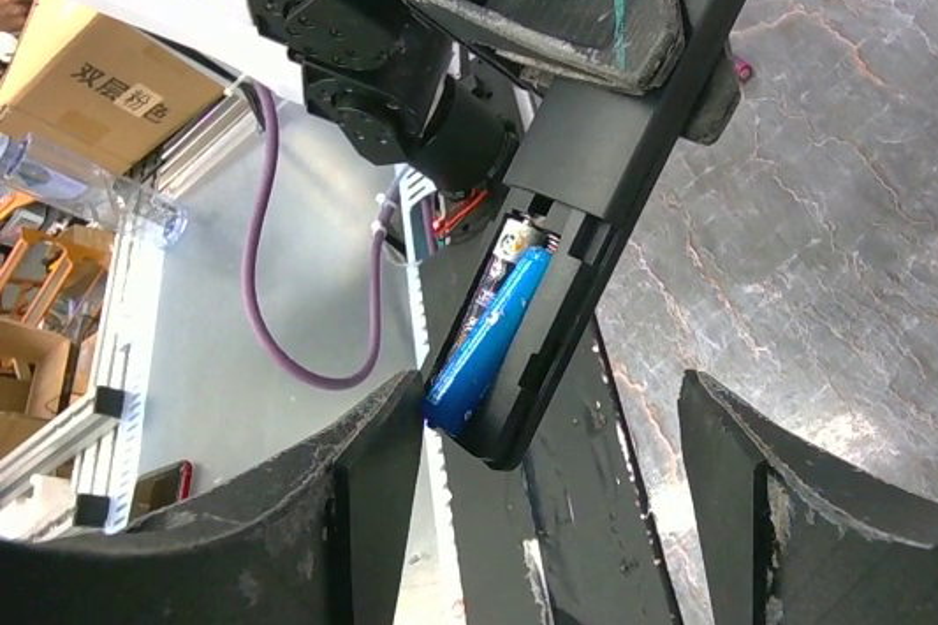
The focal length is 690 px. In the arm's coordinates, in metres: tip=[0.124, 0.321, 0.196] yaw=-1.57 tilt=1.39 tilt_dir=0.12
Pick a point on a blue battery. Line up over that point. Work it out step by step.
Blue battery: pixel (463, 384)
Going straight down, the gripper lands at: (549, 386)
Gap right in the picture ≈ -0.010 m
Gap up in the picture ≈ -0.003 m
Picture right, in the arm's axes = (cos(yaw), sin(yaw)) = (cos(-1.57), sin(-1.57)) = (0.001, -1.000)
Picture up, in the arm's axes = (-sin(yaw), cos(yaw)) = (1.000, 0.001)
Move = gap right × picture right + gap up × picture up = -0.010 × (0.001, -1.000) + (-0.003) × (1.000, 0.001) = (-0.003, 0.010) m
New position = tip + move = (0.124, 0.321) + (-0.003, 0.010) = (0.121, 0.331) m
Distance to move = √((-0.003)² + 0.010²) = 0.010 m
Lined up already (within 0.02 m)? 0.010 < 0.02, so yes
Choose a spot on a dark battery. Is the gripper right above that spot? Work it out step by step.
Dark battery: pixel (521, 235)
Going straight down, the gripper lands at: (549, 386)
Gap right in the picture ≈ 0.003 m
Gap up in the picture ≈ 0.028 m
Picture right, in the arm's axes = (cos(yaw), sin(yaw)) = (cos(-1.57), sin(-1.57)) = (0.001, -1.000)
Picture up, in the arm's axes = (-sin(yaw), cos(yaw)) = (1.000, 0.001)
Move = gap right × picture right + gap up × picture up = 0.003 × (0.001, -1.000) + 0.028 × (1.000, 0.001) = (0.028, -0.003) m
New position = tip + move = (0.124, 0.321) + (0.028, -0.003) = (0.152, 0.318) m
Distance to move = √(0.028² + (-0.003)²) = 0.028 m
Lined up (within 0.02 m)? 0.028 ≥ 0.02, so no
